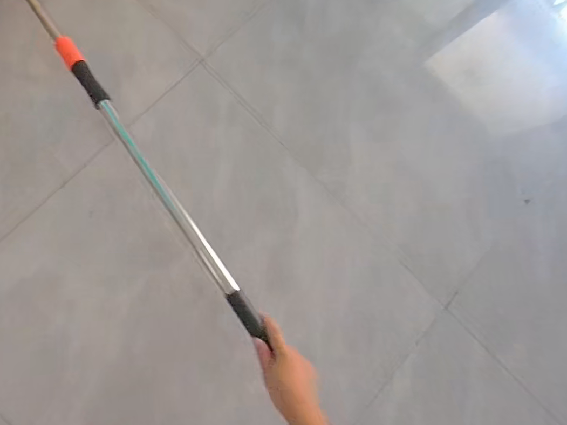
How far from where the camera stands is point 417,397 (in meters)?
1.044

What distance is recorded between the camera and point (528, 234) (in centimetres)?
133.0

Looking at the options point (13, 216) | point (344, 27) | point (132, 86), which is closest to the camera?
point (13, 216)

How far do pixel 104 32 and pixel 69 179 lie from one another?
1.206 feet

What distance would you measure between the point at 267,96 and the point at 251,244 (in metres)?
0.345

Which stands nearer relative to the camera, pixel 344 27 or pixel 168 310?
pixel 168 310

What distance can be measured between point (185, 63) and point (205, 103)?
0.117m

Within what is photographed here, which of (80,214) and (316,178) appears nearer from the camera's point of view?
(80,214)

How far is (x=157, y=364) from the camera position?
2.708 ft

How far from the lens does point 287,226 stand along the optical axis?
93.0 centimetres

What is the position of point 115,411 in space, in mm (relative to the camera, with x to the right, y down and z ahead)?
(-346, 407, 787)

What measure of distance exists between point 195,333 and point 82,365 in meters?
0.235

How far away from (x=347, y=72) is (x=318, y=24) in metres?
0.154

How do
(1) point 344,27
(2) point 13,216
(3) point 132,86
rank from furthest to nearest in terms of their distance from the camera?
(1) point 344,27, (3) point 132,86, (2) point 13,216

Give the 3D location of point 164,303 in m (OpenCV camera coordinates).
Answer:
(-0.252, 0.191, 0.825)

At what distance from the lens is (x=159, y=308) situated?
2.698ft

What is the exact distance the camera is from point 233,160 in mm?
898

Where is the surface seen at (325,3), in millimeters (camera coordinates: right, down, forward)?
(93, -512, 1028)

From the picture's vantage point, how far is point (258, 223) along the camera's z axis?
909 mm

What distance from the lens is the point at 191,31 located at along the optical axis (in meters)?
0.931

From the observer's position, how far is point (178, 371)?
2.735 ft

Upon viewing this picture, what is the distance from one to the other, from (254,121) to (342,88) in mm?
206

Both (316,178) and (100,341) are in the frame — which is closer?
(100,341)
